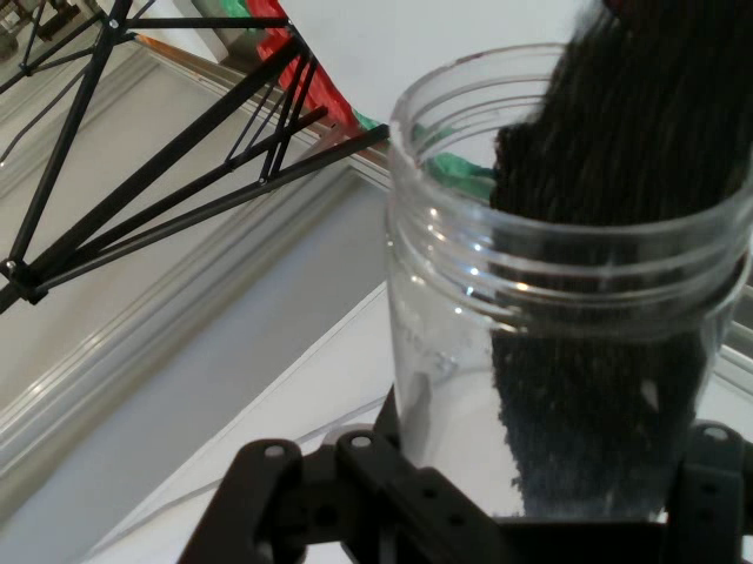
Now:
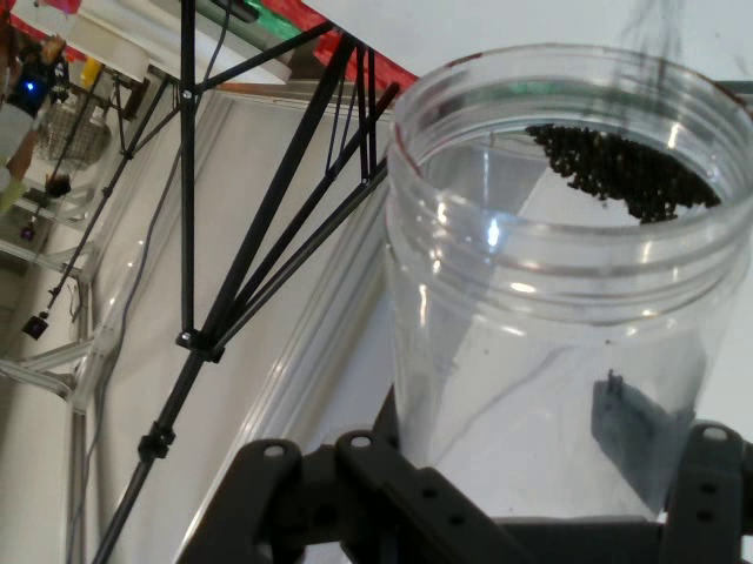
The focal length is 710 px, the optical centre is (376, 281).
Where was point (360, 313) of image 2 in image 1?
[205, 311]
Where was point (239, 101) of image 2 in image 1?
[164, 66]
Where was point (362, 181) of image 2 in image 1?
[259, 180]
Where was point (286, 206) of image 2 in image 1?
[169, 178]
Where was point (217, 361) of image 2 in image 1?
[34, 302]
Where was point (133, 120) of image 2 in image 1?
[47, 41]
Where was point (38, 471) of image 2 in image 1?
out of view
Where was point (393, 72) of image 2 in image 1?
[327, 96]
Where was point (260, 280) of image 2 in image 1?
[114, 238]
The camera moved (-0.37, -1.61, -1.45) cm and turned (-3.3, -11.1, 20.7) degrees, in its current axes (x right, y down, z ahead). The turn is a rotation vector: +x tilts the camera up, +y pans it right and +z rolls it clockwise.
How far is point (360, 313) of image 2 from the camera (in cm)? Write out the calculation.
In image 1: (205, 311)
Lens distortion: small
With the camera's turn undone = (205, 311) rotated by (3.3, 11.1, -20.7) degrees = (357, 303)
Disparity in y = 303 - 313 = -10 px
Pixels from centre = 303 - 281 = 22 px
Depth = (focal length * move down - pixels from centre * move ahead) / disparity = (710 * (-1.61) - 22 * (-1.45)) / (-10) = (-1143.1 - (-31.9)) / (-10) = -1111.2 / (-10) = 111.1 cm
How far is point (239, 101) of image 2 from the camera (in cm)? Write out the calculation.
In image 1: (164, 66)
Lens distortion: small
With the camera's turn undone = (164, 66) rotated by (3.3, 11.1, -20.7) degrees = (236, 95)
Disparity in y = 95 - 101 = -6 px, too small to triangulate
Depth ≈ 252.3 cm
